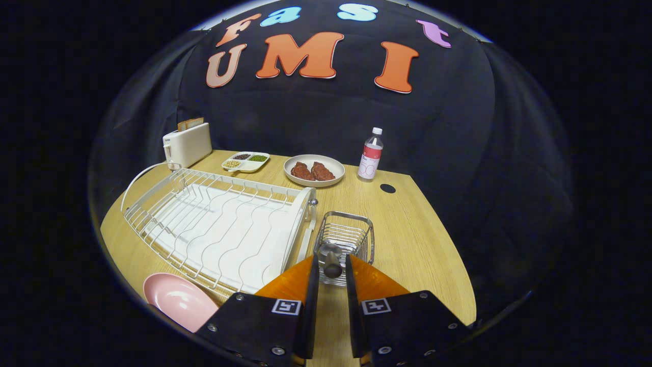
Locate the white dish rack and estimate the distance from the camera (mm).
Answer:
(219, 227), 262 mm

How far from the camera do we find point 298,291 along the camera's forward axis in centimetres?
8.3

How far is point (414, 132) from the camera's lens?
55.9cm

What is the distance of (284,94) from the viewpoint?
1.790ft

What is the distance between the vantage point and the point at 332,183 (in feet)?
1.513

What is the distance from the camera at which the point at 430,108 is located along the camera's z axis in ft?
1.603

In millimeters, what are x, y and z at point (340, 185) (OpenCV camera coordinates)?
(26, -15, 474)

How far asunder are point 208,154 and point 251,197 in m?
0.421

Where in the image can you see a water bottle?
[370, 154]

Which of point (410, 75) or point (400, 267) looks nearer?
point (400, 267)

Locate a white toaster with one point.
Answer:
(187, 144)

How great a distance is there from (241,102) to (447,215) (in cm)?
118.4

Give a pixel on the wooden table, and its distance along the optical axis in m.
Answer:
(412, 244), 0.296 m

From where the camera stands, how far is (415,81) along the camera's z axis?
17.18 inches

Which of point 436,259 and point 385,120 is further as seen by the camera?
point 385,120

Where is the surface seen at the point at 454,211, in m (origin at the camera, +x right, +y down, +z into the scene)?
(0.622, 0.127, 0.670)

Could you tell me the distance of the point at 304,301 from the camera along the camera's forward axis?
72mm

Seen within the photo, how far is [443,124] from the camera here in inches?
20.09

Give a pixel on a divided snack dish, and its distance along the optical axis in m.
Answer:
(245,161), 0.505 m

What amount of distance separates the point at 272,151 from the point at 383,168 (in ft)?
1.623

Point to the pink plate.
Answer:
(178, 302)

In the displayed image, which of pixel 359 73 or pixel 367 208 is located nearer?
pixel 367 208

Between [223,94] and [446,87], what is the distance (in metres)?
1.004
